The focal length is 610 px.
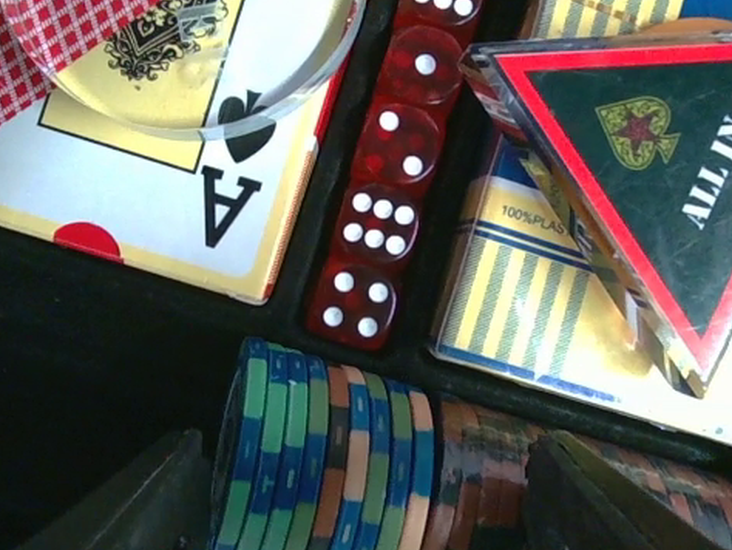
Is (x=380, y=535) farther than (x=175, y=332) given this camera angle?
No

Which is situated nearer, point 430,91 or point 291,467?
point 291,467

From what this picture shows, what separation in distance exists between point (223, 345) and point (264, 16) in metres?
0.061

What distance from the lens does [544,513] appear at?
0.292 feet

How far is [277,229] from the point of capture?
0.350ft

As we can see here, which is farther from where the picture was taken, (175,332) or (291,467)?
(175,332)

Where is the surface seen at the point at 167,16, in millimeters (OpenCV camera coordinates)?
(-34, -44, 100)

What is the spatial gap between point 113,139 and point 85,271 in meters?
0.026

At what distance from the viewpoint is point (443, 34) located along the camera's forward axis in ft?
0.378

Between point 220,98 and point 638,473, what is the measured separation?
9.8 centimetres

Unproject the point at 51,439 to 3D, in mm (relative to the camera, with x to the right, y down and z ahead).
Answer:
(-62, 32, 119)

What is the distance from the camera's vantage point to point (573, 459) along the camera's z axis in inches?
3.16

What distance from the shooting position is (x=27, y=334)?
119 millimetres

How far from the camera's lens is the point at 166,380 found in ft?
0.393

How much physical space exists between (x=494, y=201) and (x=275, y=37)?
4.8cm

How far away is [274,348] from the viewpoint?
0.109 metres

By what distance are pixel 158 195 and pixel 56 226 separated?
18 mm

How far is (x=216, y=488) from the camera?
0.324ft

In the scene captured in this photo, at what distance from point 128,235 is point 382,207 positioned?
46 mm

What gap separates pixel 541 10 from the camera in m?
0.109

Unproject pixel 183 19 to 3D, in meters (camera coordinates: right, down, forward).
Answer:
(-0.031, -0.043, 0.100)
